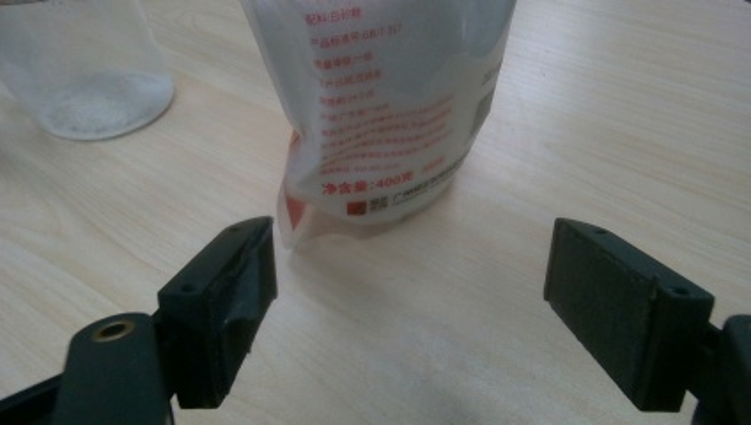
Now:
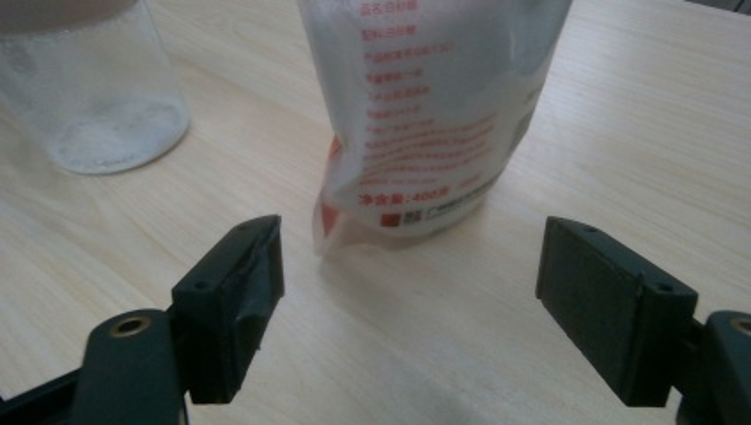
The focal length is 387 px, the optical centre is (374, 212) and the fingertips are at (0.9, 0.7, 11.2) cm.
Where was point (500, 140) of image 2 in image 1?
[461, 122]
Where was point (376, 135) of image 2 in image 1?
[332, 122]
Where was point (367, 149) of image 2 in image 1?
[324, 137]
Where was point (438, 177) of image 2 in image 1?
[400, 162]
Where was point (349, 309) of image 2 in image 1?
[320, 299]
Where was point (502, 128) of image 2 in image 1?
[461, 109]
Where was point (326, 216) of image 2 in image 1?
[292, 208]
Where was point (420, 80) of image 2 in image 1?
[371, 64]
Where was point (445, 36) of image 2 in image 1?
[392, 17]
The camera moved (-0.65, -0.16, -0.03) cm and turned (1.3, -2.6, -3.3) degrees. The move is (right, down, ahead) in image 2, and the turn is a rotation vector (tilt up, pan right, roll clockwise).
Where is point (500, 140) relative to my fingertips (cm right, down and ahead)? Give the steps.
In image 1: (461, 122)
Lens distortion: small
Corrected for the turn = (461, 122) rotated by (-1.3, 2.6, 3.3) degrees = (484, 136)
Shift in x = 484 - 500 = -16 px
Pixels from centre = 484 - 374 = 110 px
Depth = (focal length × move right - pixels from centre × move ahead) / shift = (387 × (-0.65) - 110 × (-0.03)) / (-16) = (-251.55 - (-3.3)) / (-16) = -248.25 / (-16) = 15.5 cm
Right of the camera = (x - centre x) × depth / focal length = (500 - 374) × 15.5 / 387 = 5.0 cm
Down from the camera = (y - centre y) × depth / focal length = (140 - 212) × 15.5 / 387 = -2.9 cm
Offset = (right, down, depth) - fingertips = (5.0, -2.9, 15.5) - (0.9, 0.7, 11.2) = (4.1, -3.6, 4.3) cm
Would closing now pinch that exact spot? no
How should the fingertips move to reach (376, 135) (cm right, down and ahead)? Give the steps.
In image 1: (332, 122)
Lens distortion: small
Corrected for the turn = (332, 122) rotated by (-1.3, 2.6, 3.3) degrees = (355, 130)
Shift in x = 355 - 376 = -21 px
Pixels from centre = 355 - 374 = -19 px
Depth = (focal length × move right - pixels from centre × move ahead) / shift = (387 × (-0.65) - (-19) × (-0.03)) / (-21) = (-251.55 - 0.57) / (-21) = -252.12 / (-21) = 12.0 cm
Right of the camera = (x - centre x) × depth / focal length = (376 - 374) × 12.0 / 387 = 0.1 cm
Down from the camera = (y - centre y) × depth / focal length = (135 - 212) × 12.0 / 387 = -2.4 cm
Offset = (right, down, depth) - fingertips = (0.1, -2.4, 12.0) - (0.9, 0.7, 11.2) = (-0.8, -3.1, 0.8) cm
Would closing now pinch that exact spot? no
